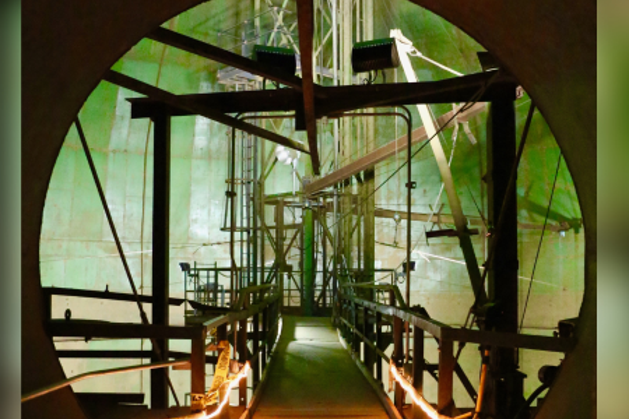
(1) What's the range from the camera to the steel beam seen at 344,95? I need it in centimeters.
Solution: I'd estimate 479.7cm.
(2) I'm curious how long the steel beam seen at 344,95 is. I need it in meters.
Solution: Around 2.954m, longest side.
